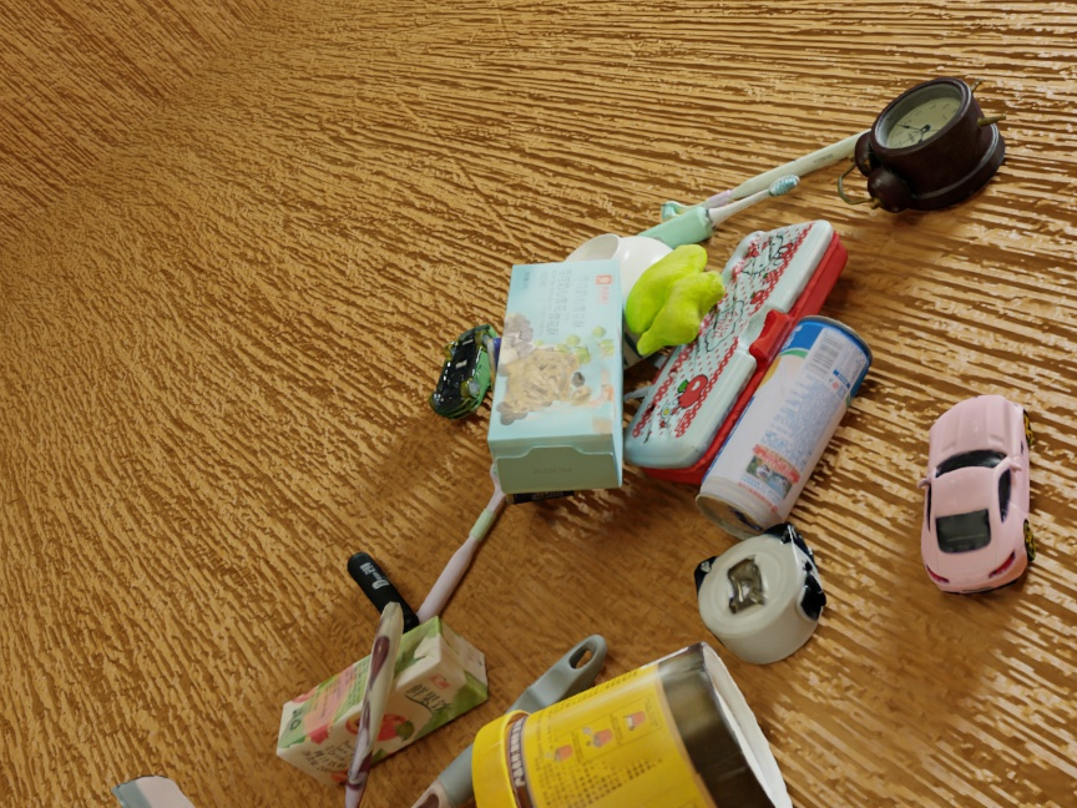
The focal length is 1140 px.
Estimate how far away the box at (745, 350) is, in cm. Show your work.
Endpoints: (816, 220), (652, 476)
Actual span ≈ 19.7 cm
Span in pixels = √((816 − 652)² + (476 − 220)²) = 304 px
Distance = focal length × actual span ÷ span in pixels = 1140 × 19.7 ÷ 304 = 73.9 cm
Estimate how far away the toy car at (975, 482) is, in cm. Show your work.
Endpoints: (973, 397), (977, 593)
Actual span ≈ 10.1 cm
Span in pixels = √((977 − 973)² + (593 − 397)²) = 196 px
Distance = focal length × actual span ÷ span in pixels = 1140 × 10.1 ÷ 196 = 58.7 cm
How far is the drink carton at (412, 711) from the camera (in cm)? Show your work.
Endpoints: (283, 759), (477, 649)
Actual span ≈ 13.9 cm
Span in pixels = √((477 − 283)² + (759 − 649)²) = 223 px
Distance = focal length × actual span ÷ span in pixels = 1140 × 13.9 ÷ 223 = 71.1 cm
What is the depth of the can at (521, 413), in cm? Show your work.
Endpoints: (496, 338), (536, 501)
Actual span ≈ 11.7 cm
Span in pixels = √((536 − 496)² + (501 − 338)²) = 168 px
Distance = focal length × actual span ÷ span in pixels = 1140 × 11.7 ÷ 168 = 79.4 cm
